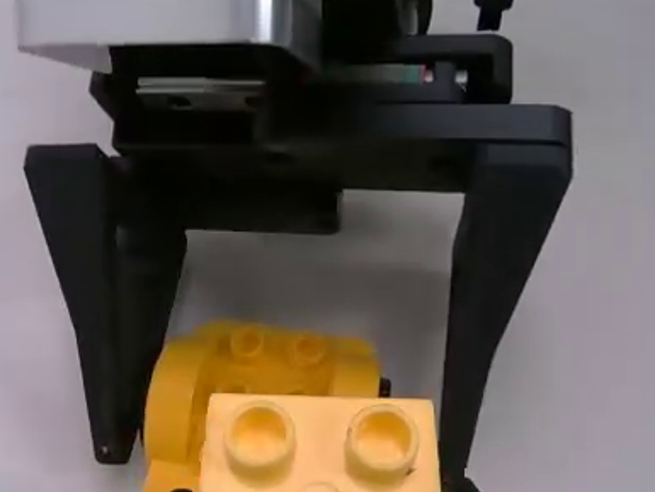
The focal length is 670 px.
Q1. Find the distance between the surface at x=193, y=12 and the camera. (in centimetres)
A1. 9.5

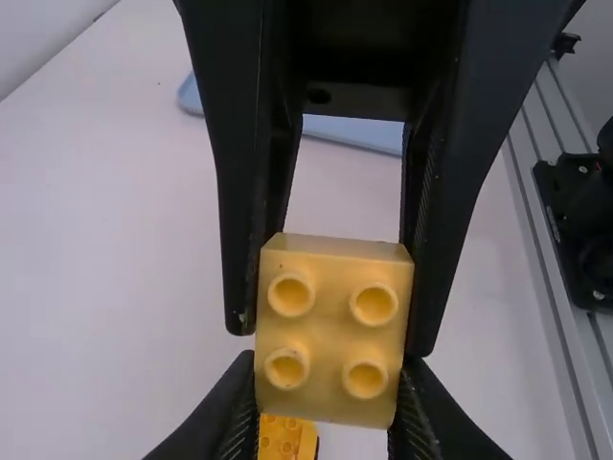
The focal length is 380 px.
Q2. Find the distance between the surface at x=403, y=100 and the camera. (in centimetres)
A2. 11.2

